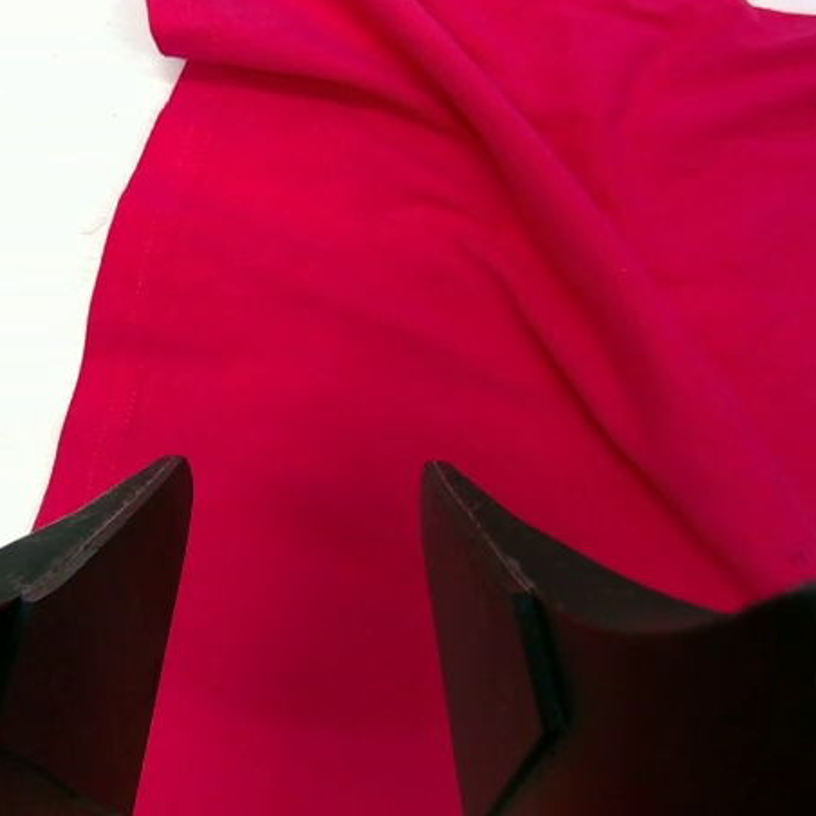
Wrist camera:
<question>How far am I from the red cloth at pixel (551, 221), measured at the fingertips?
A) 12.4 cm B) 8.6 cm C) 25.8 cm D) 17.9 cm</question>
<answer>A) 12.4 cm</answer>
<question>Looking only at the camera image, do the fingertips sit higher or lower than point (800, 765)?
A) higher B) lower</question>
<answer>A) higher</answer>
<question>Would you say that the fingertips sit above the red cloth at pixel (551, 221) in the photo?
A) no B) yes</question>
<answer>A) no</answer>
